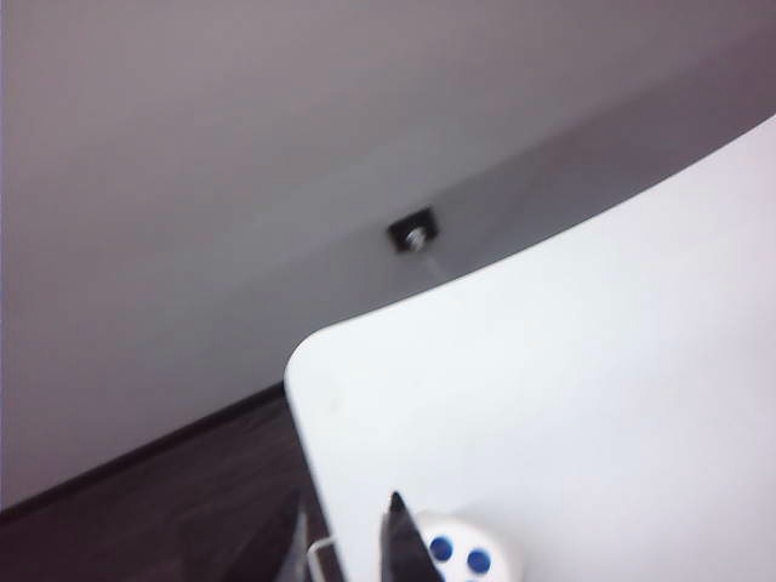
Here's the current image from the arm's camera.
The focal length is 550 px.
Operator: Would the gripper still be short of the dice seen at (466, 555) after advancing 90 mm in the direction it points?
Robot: yes
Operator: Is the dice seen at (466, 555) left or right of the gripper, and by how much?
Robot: right by 2.0 in
